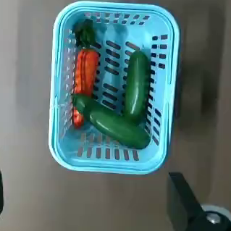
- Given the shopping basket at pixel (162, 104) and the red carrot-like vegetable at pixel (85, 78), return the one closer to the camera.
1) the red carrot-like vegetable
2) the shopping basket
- 2)
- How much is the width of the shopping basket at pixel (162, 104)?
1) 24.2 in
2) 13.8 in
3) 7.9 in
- 3)
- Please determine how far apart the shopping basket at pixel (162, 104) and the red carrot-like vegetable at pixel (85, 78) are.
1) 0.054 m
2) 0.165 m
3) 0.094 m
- 2)
